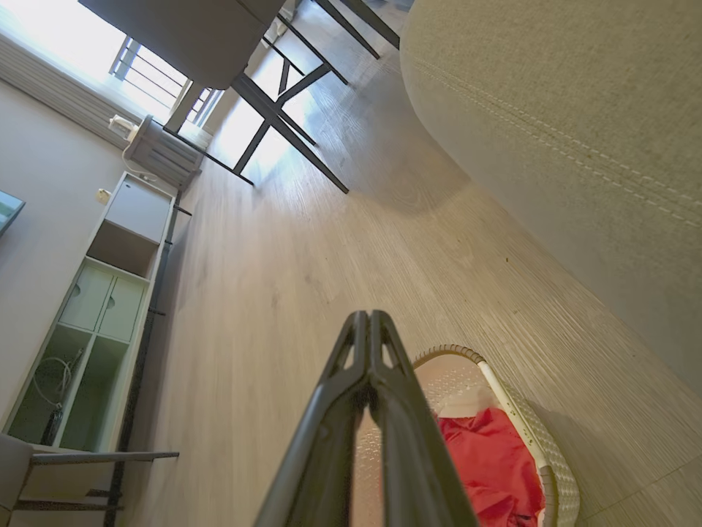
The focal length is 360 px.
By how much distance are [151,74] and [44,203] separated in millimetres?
1625

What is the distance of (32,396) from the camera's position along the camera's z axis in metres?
1.588

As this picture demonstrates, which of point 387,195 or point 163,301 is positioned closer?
point 387,195

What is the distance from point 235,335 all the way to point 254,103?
78.3 cm

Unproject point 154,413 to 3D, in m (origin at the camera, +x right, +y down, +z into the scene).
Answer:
(-0.878, 0.671, 1.645)

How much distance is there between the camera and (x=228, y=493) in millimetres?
937

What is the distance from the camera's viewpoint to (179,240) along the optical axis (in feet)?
9.217

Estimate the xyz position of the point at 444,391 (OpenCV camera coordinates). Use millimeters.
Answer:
(123, 167, 466)

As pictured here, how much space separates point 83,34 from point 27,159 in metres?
1.267

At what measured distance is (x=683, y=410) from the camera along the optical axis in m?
0.348

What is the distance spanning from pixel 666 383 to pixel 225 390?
45.22 inches

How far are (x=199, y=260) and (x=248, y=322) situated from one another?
1028 millimetres

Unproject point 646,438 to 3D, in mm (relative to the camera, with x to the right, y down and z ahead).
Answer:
(314, 186, 362)

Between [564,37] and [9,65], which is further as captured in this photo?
[9,65]

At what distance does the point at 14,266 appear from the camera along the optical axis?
80.57 inches

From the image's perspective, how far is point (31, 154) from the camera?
2.714 metres

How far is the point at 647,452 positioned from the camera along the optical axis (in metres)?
0.357

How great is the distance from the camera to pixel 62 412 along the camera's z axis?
5.044 feet

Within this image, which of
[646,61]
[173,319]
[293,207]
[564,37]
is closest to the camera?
[646,61]

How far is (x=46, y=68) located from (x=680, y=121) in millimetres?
4245

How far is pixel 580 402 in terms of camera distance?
0.423 metres

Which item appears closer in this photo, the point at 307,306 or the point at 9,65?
the point at 307,306

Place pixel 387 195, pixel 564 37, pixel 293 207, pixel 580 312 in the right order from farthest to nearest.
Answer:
1. pixel 293 207
2. pixel 387 195
3. pixel 580 312
4. pixel 564 37
